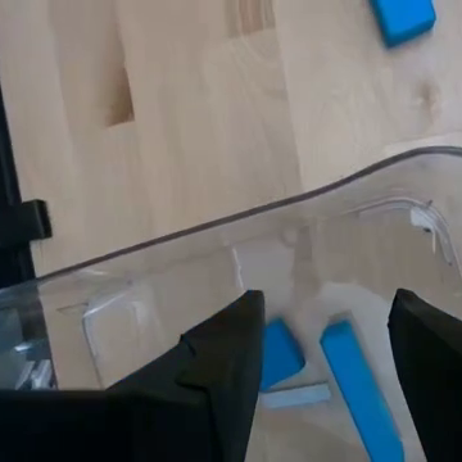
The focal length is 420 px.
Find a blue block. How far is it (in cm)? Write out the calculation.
Location: (362, 395)
Endpoints: (347, 401), (378, 387)
Span in pixels = sqrt((378 - 347)**2 + (401 - 387)**2) = 34 px
True span ~ 1.7 cm
Distance from the camera = focal length * true span / span in pixels = 420 * 1.7 / 34 = 21.0 cm
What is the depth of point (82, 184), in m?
0.262
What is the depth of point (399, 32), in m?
0.205
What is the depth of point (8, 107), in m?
0.270
